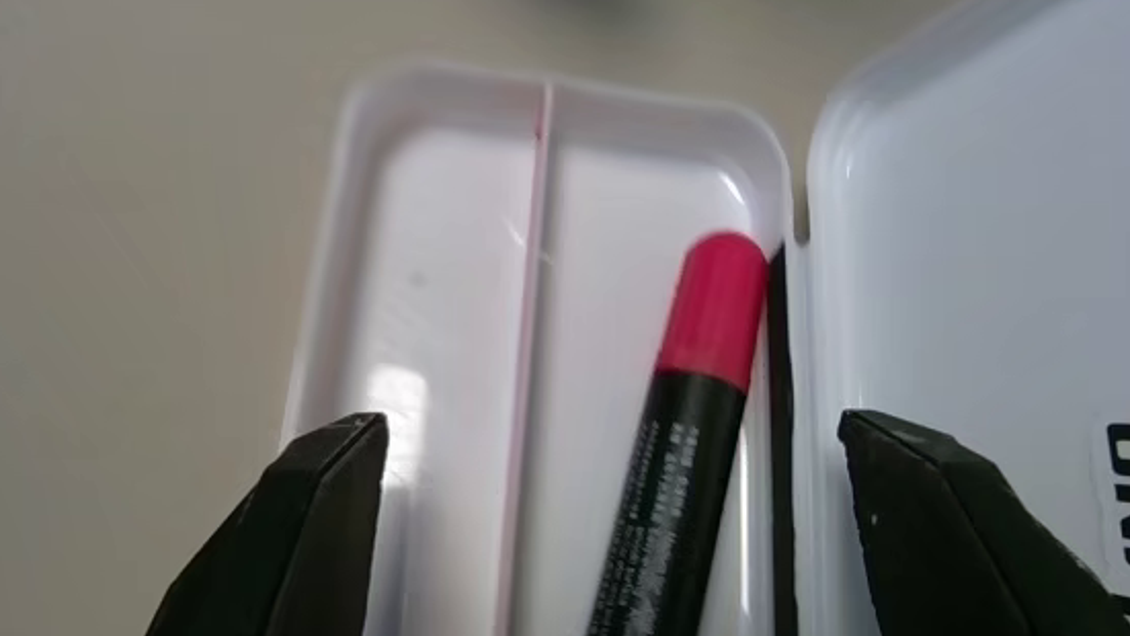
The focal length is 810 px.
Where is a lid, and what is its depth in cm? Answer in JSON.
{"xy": [1016, 312], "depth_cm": 12.7}
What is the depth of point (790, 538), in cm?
14.6
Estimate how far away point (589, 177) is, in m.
0.169
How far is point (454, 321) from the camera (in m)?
0.156
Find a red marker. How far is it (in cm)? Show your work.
Pixel: (679, 499)
Endpoints: (622, 499), (719, 524)
Size in the image = √((719 - 622)² + (524 - 499)²) = 100 px
True size ≈ 1.7 cm
Distance from the camera = focal length · true size / size in the image = 810 · 1.7 / 100 = 13.8 cm
